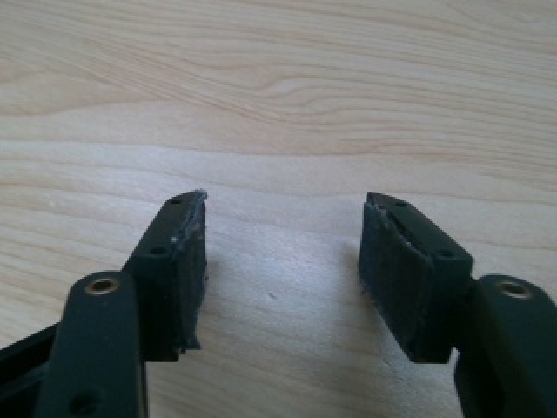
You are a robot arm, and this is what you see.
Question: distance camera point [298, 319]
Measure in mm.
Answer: 102

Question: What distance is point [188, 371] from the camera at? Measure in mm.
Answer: 93

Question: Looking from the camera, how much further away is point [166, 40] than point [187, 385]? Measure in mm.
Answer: 64

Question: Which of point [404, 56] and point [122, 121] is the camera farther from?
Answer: point [404, 56]

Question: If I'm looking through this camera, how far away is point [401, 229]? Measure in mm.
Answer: 80

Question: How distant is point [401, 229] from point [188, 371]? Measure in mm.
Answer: 62

